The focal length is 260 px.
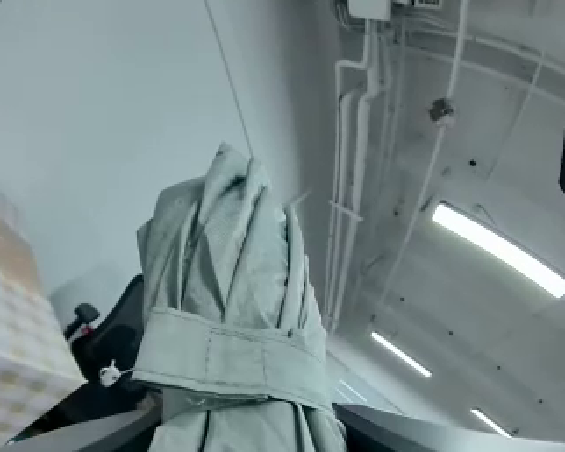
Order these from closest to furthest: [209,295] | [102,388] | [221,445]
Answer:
[221,445], [209,295], [102,388]

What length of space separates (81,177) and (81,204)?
0.125 m

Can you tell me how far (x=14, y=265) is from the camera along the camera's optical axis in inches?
17.20

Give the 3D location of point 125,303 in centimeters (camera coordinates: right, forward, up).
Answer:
(-72.1, 104.6, -34.6)

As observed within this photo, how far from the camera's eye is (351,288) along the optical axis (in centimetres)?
317.3

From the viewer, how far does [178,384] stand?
0.071m

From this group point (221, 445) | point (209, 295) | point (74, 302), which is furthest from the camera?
point (74, 302)

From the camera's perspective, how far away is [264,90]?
154.4 cm

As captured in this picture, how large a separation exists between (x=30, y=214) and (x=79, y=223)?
0.756 feet

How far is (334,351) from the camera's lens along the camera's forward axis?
3706 millimetres

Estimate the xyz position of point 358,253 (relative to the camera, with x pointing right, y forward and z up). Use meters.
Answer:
(0.773, 2.645, -0.262)

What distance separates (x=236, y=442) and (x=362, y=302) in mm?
4123

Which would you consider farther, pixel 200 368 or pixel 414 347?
pixel 414 347

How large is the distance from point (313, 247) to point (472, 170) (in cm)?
171.5

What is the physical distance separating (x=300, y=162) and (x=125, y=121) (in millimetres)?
1360

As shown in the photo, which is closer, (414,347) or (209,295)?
(209,295)

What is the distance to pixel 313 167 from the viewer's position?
2.272 m

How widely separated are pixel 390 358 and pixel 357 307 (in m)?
1.053

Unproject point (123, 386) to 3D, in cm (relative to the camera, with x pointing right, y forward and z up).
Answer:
(-69.5, 89.7, -69.9)

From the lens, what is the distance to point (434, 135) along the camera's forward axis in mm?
1980

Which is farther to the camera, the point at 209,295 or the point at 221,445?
the point at 209,295

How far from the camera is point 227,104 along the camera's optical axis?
1.407 metres

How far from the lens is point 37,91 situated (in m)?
0.695
